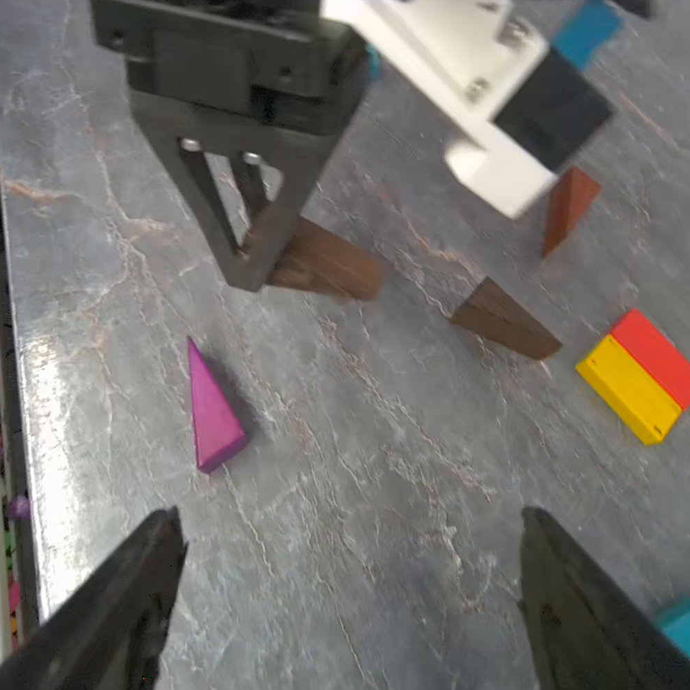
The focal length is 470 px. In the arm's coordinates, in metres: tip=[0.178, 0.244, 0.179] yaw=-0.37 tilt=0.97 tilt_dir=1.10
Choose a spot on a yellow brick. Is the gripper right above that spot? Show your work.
Yellow brick: at (625, 397)
Where the gripper would land: (290, 550)
Offset right in the image ≈ 0.201 m
Offset up in the image ≈ 0.080 m
Image right, in the arm's axes = (cos(yaw), sin(yaw)) = (cos(-0.37), sin(-0.37)) = (0.932, -0.362)
Image up, in the arm's axes = (-sin(yaw), cos(yaw)) = (0.362, 0.932)
Move = offset right × image right + offset up × image up = 0.201 × (0.932, -0.362) + 0.080 × (0.362, 0.932) = (0.216, 0.002) m
Goal = tip + move = (0.178, 0.244) + (0.216, 0.002) = (0.394, 0.246) m
Length of the move = √(0.216² + 0.002²) = 0.216 m
Lined up (within 0.02 m)? 0.216 ≥ 0.02, so no
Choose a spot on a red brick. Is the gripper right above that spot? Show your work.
Red brick: at (657, 357)
Where the gripper would land: (290, 550)
Offset right in the image ≈ 0.232 m
Offset up in the image ≈ 0.106 m
Image right, in the arm's axes = (cos(yaw), sin(yaw)) = (cos(-0.37), sin(-0.37)) = (0.932, -0.362)
Image up, in the arm's axes = (-sin(yaw), cos(yaw)) = (0.362, 0.932)
Move = offset right × image right + offset up × image up = 0.232 × (0.932, -0.362) + 0.106 × (0.362, 0.932) = (0.255, 0.015) m
Goal = tip + move = (0.178, 0.244) + (0.255, 0.015) = (0.433, 0.259) m
Length of the move = √(0.255² + 0.015²) = 0.255 m
Lined up (within 0.02 m)? 0.255 ≥ 0.02, so no
